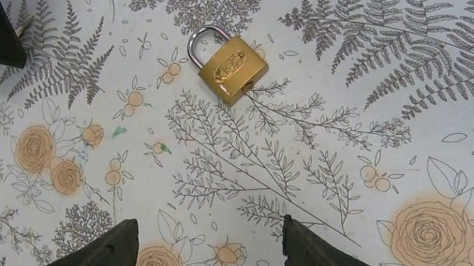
Query: Hey, is the brass padlock within 7 cm of your fingertips right now? Write 1 for yes and 0 for no.
Result: 0
